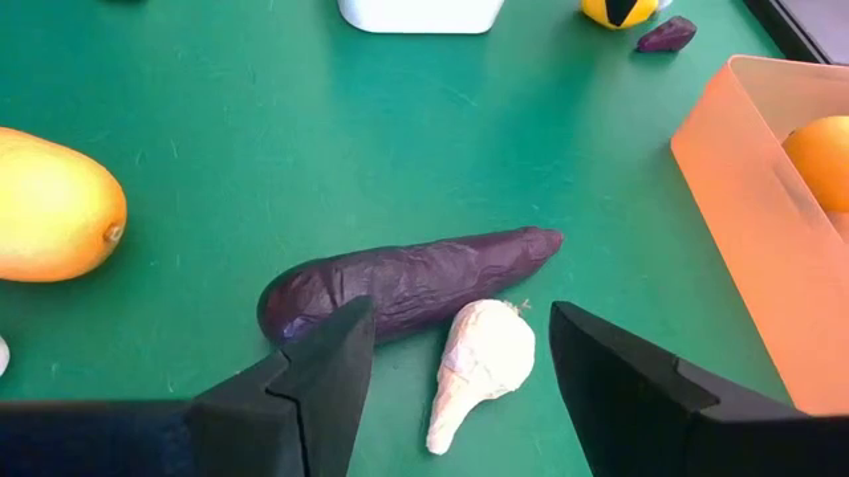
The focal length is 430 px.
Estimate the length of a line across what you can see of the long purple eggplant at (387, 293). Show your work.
Real size ≈ 13.2 cm
Edges: (257, 312), (532, 273)
Apparent size = √((532 - 257)² + (312 - 273)²) = 278 px
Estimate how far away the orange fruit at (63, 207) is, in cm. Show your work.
Real size ≈ 5.2 cm
Edges: (63, 146), (63, 278)
Apparent size = 278 - 146 = 132 px
Depth = focal length · real size / apparent size = 430 · 5.2 / 132 = 16.9 cm
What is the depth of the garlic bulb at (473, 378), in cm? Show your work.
Real size ≈ 3.3 cm
Edges: (439, 369), (513, 389)
Apparent size = √((513 - 439)² + (389 - 369)²) = 77 px
Depth = focal length · real size / apparent size = 430 · 3.3 / 77 = 18.4 cm
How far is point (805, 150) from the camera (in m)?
0.299
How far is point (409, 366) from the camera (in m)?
0.199
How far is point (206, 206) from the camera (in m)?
0.219
